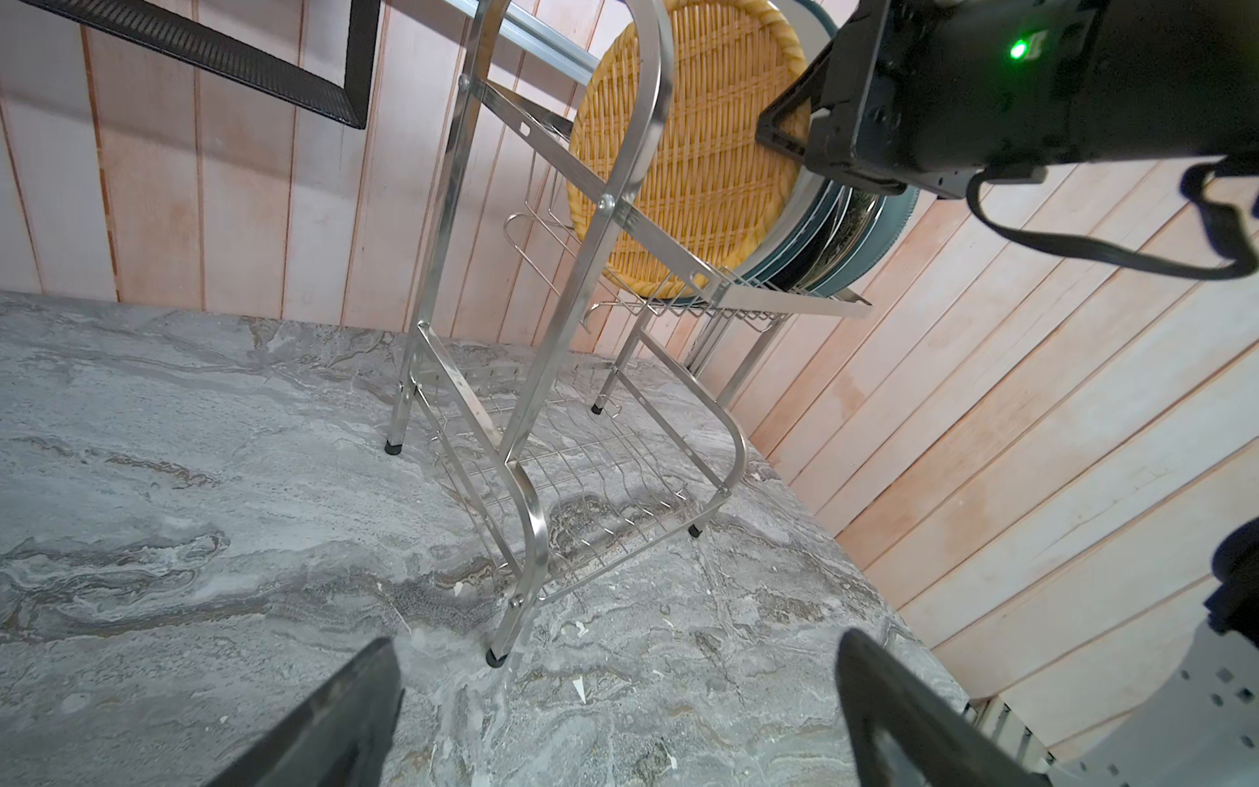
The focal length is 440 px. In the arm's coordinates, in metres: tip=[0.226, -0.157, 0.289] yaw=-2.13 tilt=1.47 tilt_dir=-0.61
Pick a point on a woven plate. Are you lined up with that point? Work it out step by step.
Woven plate: pixel (719, 184)
Where the gripper would land if it went straight down: below the picture
Offset right in the picture ~ 0.043 m
Offset up in the picture ~ 0.261 m
Picture right, in the arm's axes = (cos(yaw), sin(yaw)) = (cos(-2.13), sin(-2.13)) = (-0.531, -0.848)
Picture up, in the arm's axes = (-sin(yaw), cos(yaw)) = (0.848, -0.531)
Move = offset right * picture right + offset up * picture up = 0.043 * (-0.531, -0.848) + 0.261 * (0.848, -0.531) = (0.198, -0.175) m
New position = tip + move = (0.226, -0.157) + (0.198, -0.175) = (0.424, -0.332) m
Distance to move = sqrt(0.198**2 + (-0.175)**2) = 0.264 m
Lined up (within 0.02 m)? 0.264 >= 0.02, so no
